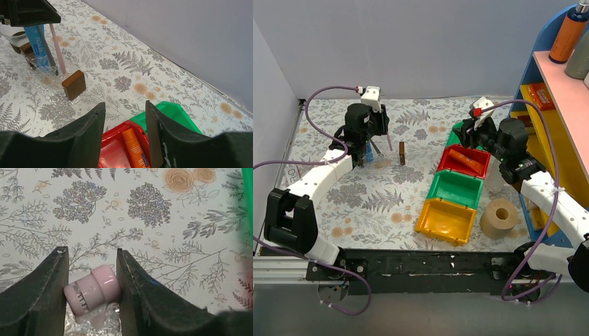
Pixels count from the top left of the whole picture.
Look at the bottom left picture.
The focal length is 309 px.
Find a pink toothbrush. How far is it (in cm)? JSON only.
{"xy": [95, 289], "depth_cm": 12.3}
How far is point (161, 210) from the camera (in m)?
0.402
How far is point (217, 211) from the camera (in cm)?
40.8
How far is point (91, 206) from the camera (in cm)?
39.5
